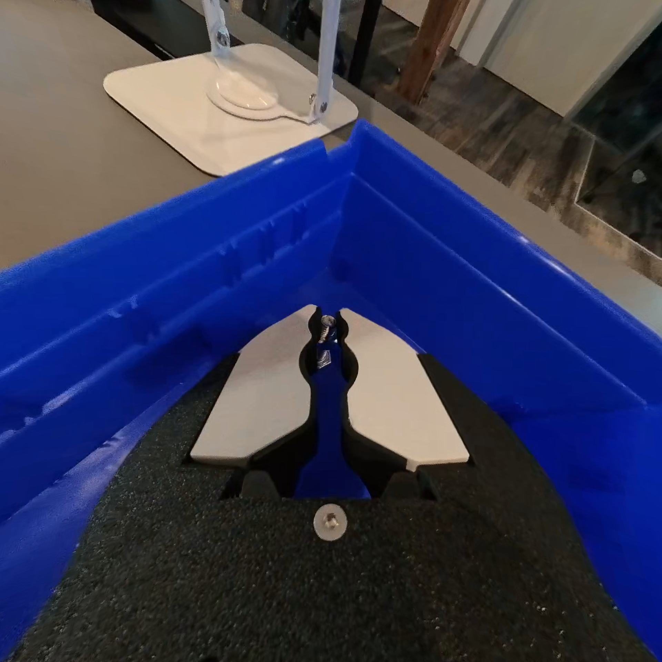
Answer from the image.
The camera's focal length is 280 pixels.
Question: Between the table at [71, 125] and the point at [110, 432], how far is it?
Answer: 26 cm.

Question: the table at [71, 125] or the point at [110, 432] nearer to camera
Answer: The point at [110, 432].

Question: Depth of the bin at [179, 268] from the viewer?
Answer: 11 cm.

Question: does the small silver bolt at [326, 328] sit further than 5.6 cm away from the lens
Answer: Yep.

